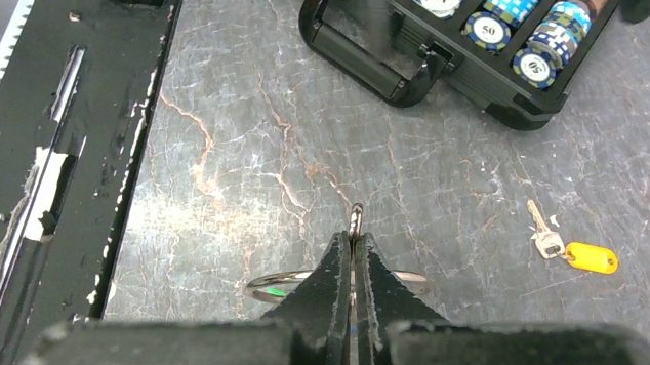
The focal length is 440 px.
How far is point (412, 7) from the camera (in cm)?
37.3
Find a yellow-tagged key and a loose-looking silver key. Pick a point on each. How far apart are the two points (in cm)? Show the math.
Yellow-tagged key: at (592, 258), depth: about 37.3 cm
Loose-looking silver key: at (546, 238), depth: about 37.9 cm
Offset across the image: about 4.0 cm
Depth offset = 37.9 - 37.3 = 0.6 cm
Total distance = sqrt(offset across the image^2 + depth offset^2) = sqrt(4.0^2 + 0.6^2) = 4.0 cm
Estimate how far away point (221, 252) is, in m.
0.335
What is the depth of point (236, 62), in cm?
39.6
